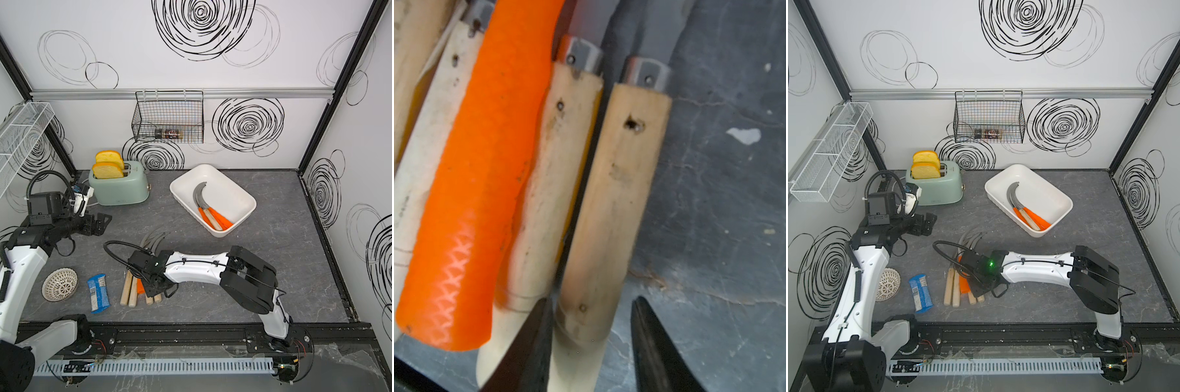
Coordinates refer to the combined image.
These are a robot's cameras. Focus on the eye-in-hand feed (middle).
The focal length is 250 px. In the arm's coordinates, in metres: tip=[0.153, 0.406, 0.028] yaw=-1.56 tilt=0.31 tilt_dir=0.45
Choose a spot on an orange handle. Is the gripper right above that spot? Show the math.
Orange handle: pixel (490, 162)
Spot straight below the gripper: (594, 311)
Offset right in the image ≈ -0.029 m
Offset up in the image ≈ 0.055 m
Image right, in the arm's axes = (cos(yaw), sin(yaw)) = (cos(-1.56), sin(-1.56)) = (0.011, -1.000)
Image up, in the arm's axes = (-sin(yaw), cos(yaw)) = (1.000, 0.011)
Move = offset right × image right + offset up × image up = -0.029 × (0.011, -1.000) + 0.055 × (1.000, 0.011) = (0.055, 0.030) m
Goal = tip + move = (0.153, 0.406) + (0.055, 0.030) = (0.208, 0.436) m
Distance to move = √(0.055² + 0.030²) = 0.063 m
Lined up (within 0.02 m)? 0.063 ≥ 0.02, so no
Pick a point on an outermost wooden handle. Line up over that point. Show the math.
Outermost wooden handle: pixel (613, 197)
Spot straight below the gripper: (594, 311)
Offset right in the image ≈ 0.006 m
Offset up in the image ≈ 0.044 m
Image right, in the arm's axes = (cos(yaw), sin(yaw)) = (cos(-1.56), sin(-1.56)) = (0.011, -1.000)
Image up, in the arm's axes = (-sin(yaw), cos(yaw)) = (1.000, 0.011)
Move = offset right × image right + offset up × image up = 0.006 × (0.011, -1.000) + 0.044 × (1.000, 0.011) = (0.044, -0.006) m
Goal = tip + move = (0.153, 0.406) + (0.044, -0.006) = (0.197, 0.400) m
Distance to move = √(0.044² + (-0.006)²) = 0.044 m
Lined up to begin with (within 0.02 m)? 0.044 ≥ 0.02, so no
